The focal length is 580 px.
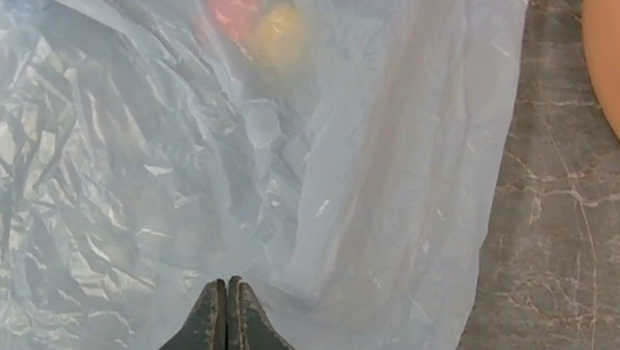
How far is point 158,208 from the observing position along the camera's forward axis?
25.2cm

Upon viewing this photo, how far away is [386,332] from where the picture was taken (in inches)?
9.51

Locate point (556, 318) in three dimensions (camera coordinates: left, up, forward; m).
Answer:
(-0.104, -0.062, 0.255)

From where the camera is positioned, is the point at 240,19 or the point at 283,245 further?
the point at 240,19

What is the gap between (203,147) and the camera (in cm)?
25.5

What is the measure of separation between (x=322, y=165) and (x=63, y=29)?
0.14 m

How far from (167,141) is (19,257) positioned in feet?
0.28

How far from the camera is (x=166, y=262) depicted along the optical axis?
24.8 cm

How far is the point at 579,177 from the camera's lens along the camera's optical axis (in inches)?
10.59

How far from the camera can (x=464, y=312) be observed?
0.25 m

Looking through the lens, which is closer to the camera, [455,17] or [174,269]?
[174,269]

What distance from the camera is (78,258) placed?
246 millimetres

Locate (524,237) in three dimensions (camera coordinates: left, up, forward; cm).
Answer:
(-9.2, -2.8, 26.4)

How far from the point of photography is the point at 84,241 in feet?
0.81

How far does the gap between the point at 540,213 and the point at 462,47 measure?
8.1 cm

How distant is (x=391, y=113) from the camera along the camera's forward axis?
254 mm

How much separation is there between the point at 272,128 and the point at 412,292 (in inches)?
3.63

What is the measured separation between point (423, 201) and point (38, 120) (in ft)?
0.58

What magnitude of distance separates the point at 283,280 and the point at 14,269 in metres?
0.12

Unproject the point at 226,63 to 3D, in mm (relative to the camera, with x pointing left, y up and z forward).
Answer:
(39, 50, 262)
